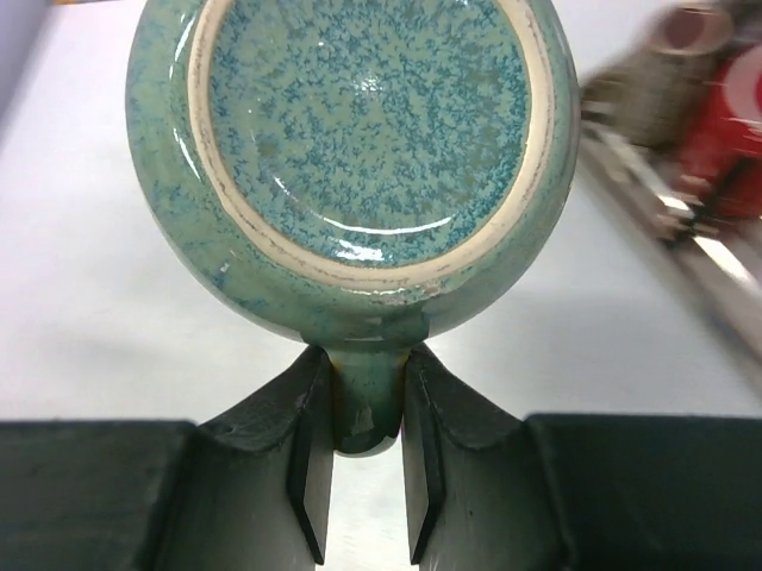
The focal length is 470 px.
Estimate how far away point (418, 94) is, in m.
0.104
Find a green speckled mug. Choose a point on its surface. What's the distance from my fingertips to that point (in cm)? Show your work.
Where the fingertips would meet: pixel (369, 343), depth ≈ 14.9 cm
Green speckled mug: pixel (355, 163), depth ≈ 10.3 cm
Forward = object depth - fingertip depth = 10.3 - 14.9 = -4.6 cm
Right of the fingertips ≈ -0.2 cm
Down from the fingertips ≈ -4.5 cm
Straight-line distance = √(forward² + right² + down²) = √((-4.6)² + (-0.2)² + (-4.5)²) = 6.4 cm
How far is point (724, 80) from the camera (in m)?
0.293
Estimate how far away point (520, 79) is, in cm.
10.4
